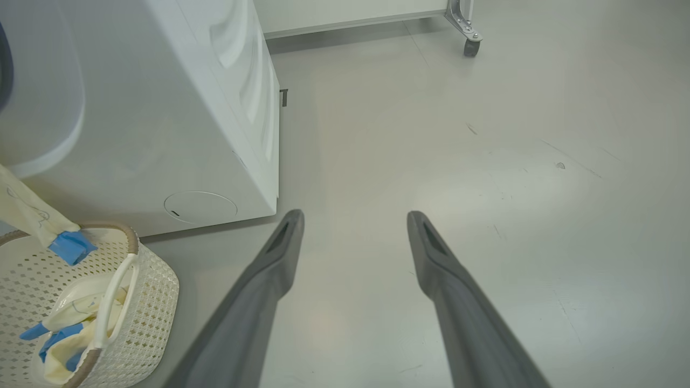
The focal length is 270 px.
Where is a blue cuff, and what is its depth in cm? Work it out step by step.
Pixel: (70, 247)
Opposite edges: (59, 234), (83, 258)
Apparent size = √((83 - 59)² + (258 - 234)²) = 34 px
Real size ≈ 4.1 cm
Distance from the camera = focal length · real size / apparent size = 270 · 4.1 / 34 = 32.6 cm
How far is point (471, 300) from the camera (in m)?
0.067
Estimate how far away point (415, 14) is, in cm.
76.1
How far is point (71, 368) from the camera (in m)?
0.273
